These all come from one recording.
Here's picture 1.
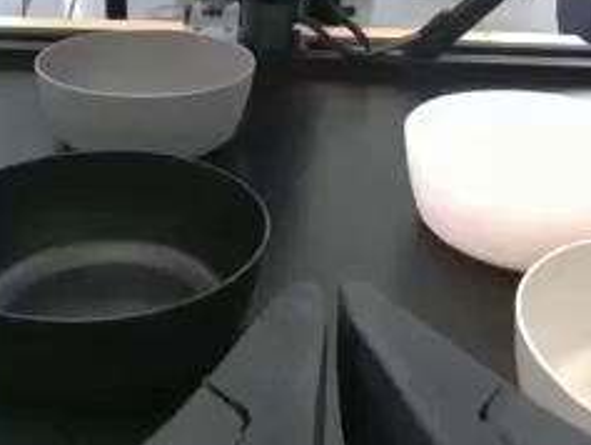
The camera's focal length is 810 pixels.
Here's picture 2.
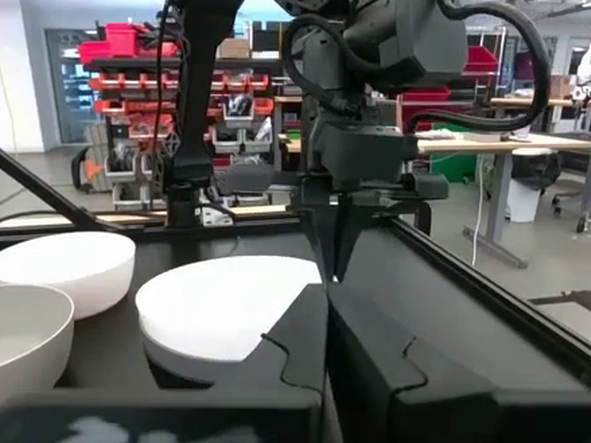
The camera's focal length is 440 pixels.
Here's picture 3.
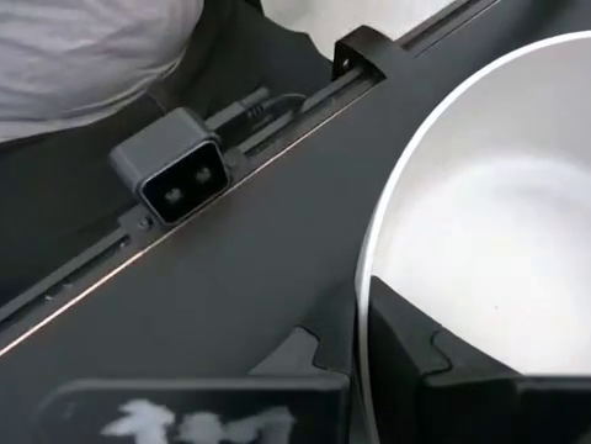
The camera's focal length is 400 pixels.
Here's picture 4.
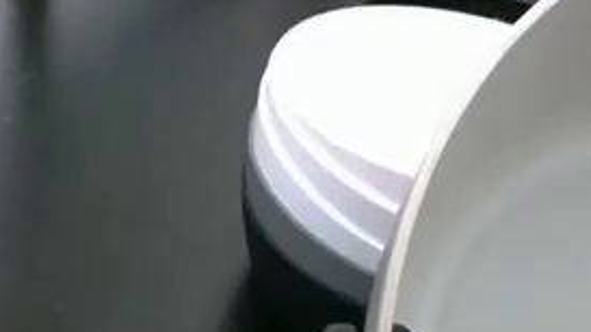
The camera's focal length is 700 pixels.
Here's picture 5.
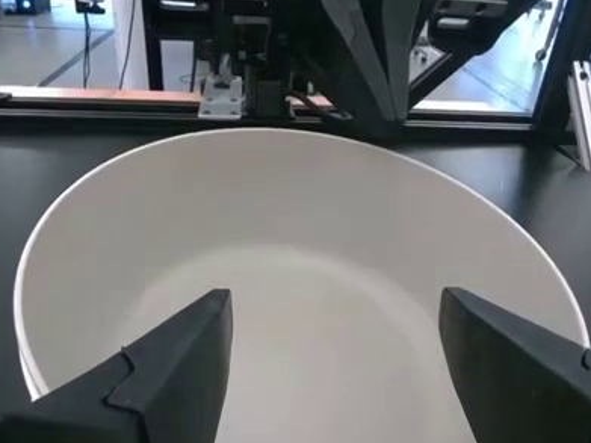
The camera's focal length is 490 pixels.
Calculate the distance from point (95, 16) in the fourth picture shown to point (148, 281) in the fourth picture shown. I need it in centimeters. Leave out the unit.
27.4
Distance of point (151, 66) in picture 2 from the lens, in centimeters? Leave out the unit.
216.7
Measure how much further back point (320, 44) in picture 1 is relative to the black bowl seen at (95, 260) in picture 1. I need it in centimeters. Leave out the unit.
34.9
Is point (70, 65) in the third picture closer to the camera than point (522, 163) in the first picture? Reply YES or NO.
YES
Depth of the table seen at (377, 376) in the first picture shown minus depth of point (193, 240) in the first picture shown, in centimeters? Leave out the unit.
-36.1
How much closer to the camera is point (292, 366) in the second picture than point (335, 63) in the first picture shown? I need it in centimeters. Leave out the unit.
69.8
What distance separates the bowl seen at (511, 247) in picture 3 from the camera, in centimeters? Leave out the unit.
14.1
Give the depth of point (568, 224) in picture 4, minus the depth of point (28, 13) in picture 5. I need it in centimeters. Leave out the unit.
-521.5
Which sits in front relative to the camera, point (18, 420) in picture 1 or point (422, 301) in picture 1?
point (18, 420) in picture 1
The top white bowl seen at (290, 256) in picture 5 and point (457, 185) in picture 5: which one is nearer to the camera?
point (457, 185) in picture 5
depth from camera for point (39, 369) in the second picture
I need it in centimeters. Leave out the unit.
33.2
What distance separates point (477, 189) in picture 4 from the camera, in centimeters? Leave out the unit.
13.5
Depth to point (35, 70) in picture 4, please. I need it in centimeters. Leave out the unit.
46.8
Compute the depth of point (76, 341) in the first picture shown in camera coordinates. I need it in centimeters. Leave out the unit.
31.6
